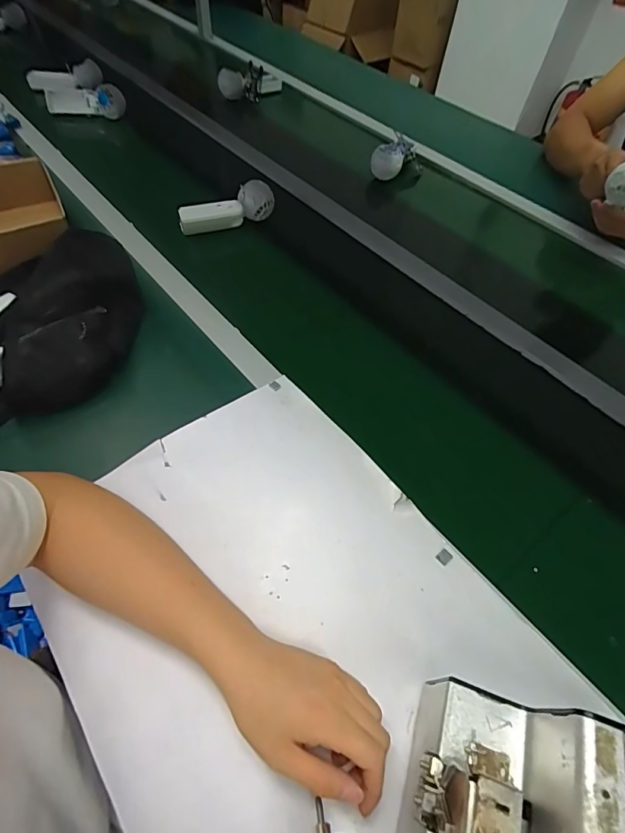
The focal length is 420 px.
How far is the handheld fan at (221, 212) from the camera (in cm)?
75.3
